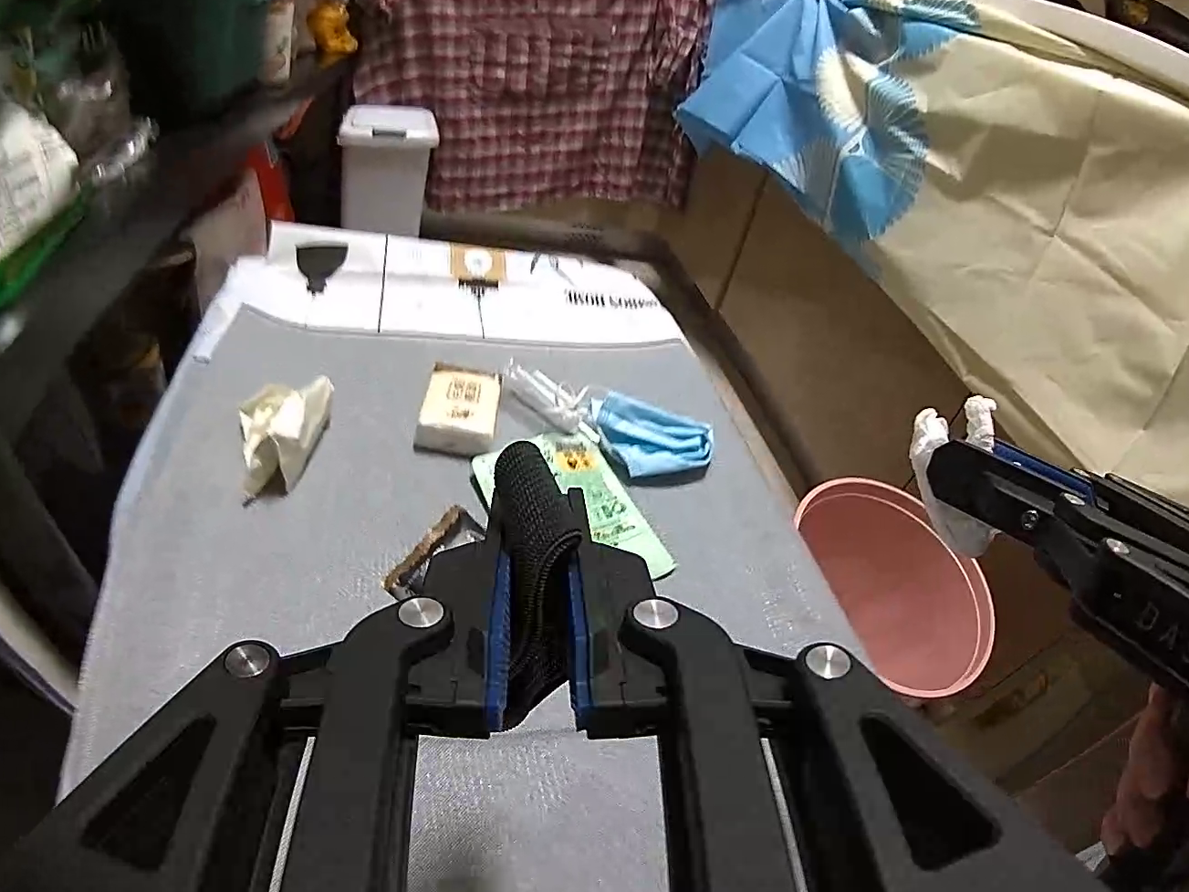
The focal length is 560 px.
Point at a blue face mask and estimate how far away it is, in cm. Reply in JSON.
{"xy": [652, 445], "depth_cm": 40.4}
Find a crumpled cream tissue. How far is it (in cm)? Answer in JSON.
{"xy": [284, 431], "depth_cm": 31.9}
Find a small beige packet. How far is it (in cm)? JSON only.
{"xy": [457, 408], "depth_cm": 38.8}
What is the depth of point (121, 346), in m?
0.44
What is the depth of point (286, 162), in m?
1.04
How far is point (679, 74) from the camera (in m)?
1.12
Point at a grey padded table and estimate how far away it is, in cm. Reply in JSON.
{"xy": [357, 527], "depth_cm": 31.9}
